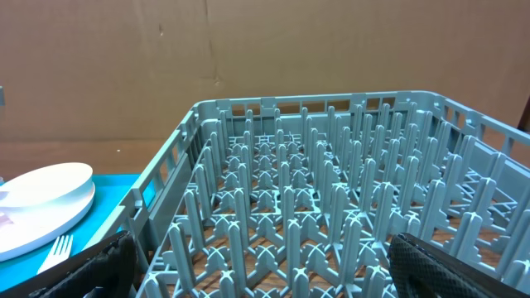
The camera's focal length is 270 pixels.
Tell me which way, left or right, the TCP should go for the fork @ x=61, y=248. left
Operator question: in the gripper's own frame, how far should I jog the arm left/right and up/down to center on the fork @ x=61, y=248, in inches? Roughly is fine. left: 10 / down: 7
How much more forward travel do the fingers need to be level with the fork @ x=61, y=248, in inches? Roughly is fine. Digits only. 7
